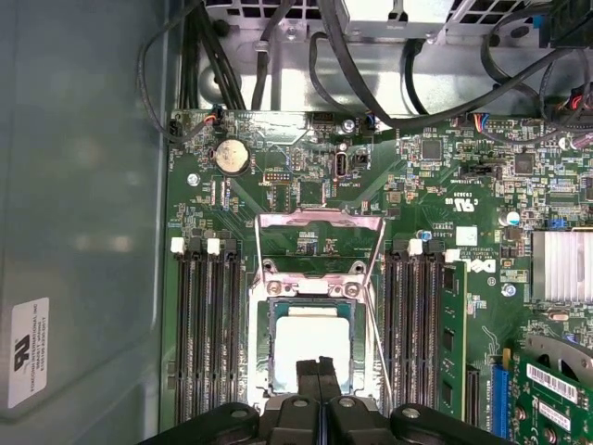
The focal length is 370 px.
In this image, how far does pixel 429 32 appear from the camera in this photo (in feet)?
0.51

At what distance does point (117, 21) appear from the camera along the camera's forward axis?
16.3 centimetres

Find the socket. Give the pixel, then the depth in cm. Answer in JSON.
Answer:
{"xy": [261, 346], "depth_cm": 22.1}

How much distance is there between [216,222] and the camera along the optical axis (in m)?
0.23

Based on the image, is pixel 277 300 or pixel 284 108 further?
pixel 284 108

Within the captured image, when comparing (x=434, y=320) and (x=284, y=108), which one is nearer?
(x=434, y=320)

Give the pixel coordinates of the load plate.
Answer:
(320, 216)

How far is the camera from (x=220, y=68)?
23.7cm

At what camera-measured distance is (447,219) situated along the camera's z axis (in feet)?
0.74

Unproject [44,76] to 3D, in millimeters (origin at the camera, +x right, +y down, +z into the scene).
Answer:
(-80, -48, 116)

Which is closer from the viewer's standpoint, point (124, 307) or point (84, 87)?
point (84, 87)

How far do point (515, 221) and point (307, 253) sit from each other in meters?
0.13

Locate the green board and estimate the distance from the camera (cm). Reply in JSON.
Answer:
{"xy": [408, 185], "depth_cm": 22.7}

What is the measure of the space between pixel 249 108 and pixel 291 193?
0.216 ft

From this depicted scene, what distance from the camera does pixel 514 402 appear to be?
0.20m

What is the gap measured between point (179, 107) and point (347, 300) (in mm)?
163

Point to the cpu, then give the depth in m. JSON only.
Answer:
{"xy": [310, 336], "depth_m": 0.214}

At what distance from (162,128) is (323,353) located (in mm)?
154

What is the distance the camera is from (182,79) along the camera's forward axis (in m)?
0.24

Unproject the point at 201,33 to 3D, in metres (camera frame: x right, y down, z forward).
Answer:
(-0.060, -0.125, 0.237)

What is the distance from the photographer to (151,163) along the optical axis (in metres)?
0.21
